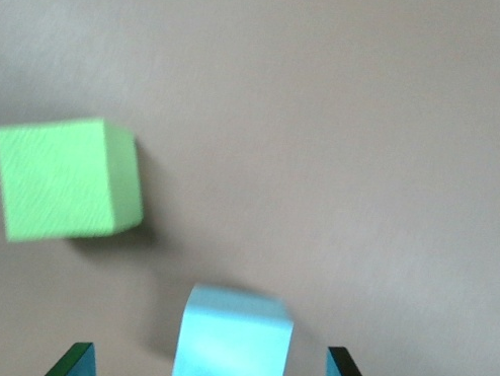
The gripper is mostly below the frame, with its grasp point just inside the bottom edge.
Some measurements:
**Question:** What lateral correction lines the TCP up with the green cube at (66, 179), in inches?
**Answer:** Approximately 3.2 in to the left.

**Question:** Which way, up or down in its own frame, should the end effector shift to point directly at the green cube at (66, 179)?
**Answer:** Move up.

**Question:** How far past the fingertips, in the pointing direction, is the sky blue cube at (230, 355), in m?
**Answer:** 0.051 m in the pointing direction.

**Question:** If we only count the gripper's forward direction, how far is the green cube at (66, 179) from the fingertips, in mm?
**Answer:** That'd be 52 mm.

